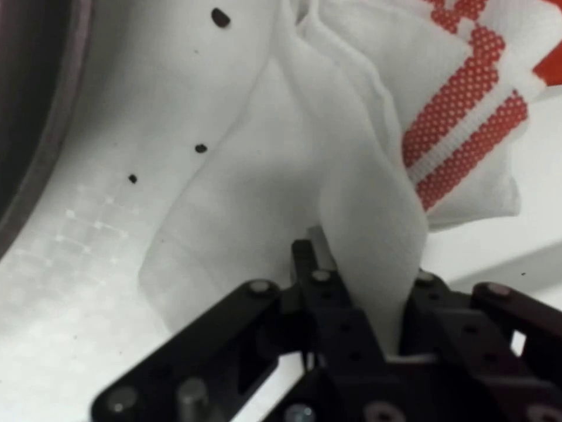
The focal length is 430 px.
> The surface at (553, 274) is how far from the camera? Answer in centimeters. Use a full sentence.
From the viewpoint of this photo, the surface at (553, 274) is 21.6 centimeters away.
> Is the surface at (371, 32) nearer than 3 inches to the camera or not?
no
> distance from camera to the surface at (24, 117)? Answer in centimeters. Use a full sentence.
The camera is separated from the surface at (24, 117) by 15.9 centimeters.
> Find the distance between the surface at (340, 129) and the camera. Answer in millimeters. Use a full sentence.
The surface at (340, 129) has a depth from the camera of 145 millimeters.
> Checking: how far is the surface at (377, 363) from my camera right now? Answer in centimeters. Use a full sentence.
In camera coordinates, the surface at (377, 363) has a depth of 8.8 centimeters.
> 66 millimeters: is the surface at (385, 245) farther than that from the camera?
yes
